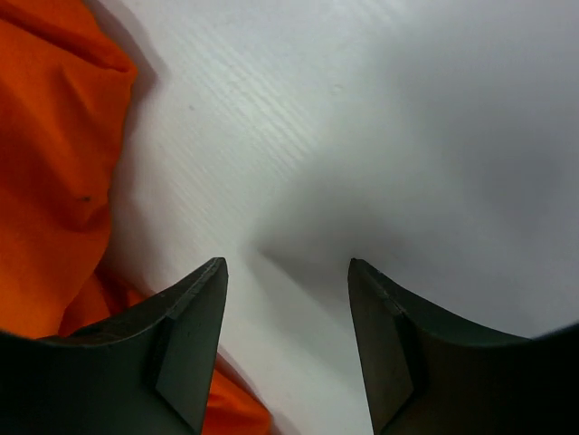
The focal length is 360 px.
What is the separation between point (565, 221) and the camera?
11.9 centimetres

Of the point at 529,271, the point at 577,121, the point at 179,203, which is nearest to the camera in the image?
the point at 577,121

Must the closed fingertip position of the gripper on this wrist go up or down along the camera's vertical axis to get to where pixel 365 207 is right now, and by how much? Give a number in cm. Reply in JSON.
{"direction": "up", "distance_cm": 2.4}

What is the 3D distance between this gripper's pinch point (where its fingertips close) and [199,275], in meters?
0.040

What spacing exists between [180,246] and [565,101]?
168 mm

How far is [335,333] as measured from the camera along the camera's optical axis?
0.172 m

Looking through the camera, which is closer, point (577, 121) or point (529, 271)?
point (577, 121)

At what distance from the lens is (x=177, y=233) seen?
0.596 feet

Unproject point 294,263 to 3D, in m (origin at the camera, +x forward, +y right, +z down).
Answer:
(0.164, 0.004, 0.022)

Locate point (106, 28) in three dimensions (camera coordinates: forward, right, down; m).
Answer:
(0.150, -0.076, -0.079)

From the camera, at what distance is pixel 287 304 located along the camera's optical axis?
17.6 centimetres

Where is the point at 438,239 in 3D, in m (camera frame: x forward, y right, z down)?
(0.137, 0.059, 0.009)

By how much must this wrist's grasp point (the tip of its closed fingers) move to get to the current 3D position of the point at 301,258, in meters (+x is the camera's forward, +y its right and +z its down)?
(0.013, 0.007, -0.001)

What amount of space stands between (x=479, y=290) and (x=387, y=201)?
0.167 feet

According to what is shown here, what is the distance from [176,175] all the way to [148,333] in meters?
0.107

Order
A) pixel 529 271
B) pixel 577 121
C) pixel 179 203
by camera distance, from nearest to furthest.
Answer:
pixel 577 121, pixel 529 271, pixel 179 203

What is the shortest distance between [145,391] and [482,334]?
0.066m

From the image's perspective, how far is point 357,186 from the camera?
0.140 m

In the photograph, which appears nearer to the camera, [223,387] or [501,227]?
[501,227]

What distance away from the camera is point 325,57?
125mm

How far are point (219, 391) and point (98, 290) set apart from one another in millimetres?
88

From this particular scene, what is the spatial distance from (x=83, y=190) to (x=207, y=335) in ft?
0.279

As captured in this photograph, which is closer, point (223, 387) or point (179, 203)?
point (179, 203)

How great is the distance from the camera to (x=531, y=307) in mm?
135

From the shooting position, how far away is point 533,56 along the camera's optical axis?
105mm

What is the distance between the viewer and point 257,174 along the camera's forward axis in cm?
15.3

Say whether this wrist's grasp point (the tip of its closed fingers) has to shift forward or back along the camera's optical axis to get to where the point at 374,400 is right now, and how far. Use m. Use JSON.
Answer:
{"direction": "back", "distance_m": 0.045}
